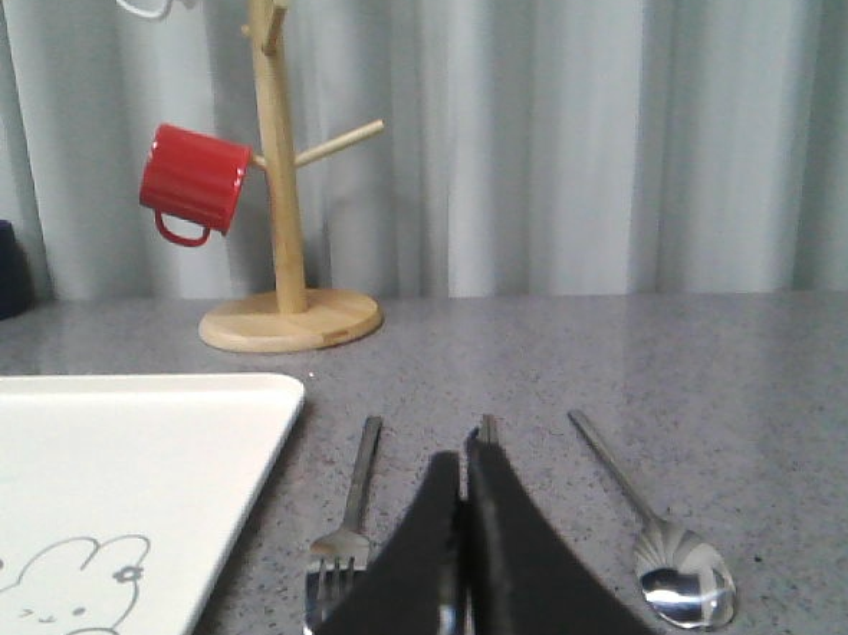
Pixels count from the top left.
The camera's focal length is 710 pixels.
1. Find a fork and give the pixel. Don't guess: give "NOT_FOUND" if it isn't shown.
345,532
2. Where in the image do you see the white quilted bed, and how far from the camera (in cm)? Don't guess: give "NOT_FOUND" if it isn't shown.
NOT_FOUND
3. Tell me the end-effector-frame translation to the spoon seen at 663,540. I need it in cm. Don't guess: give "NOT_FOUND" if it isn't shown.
Right 8.1 cm / down 12.2 cm / forward 14.3 cm.
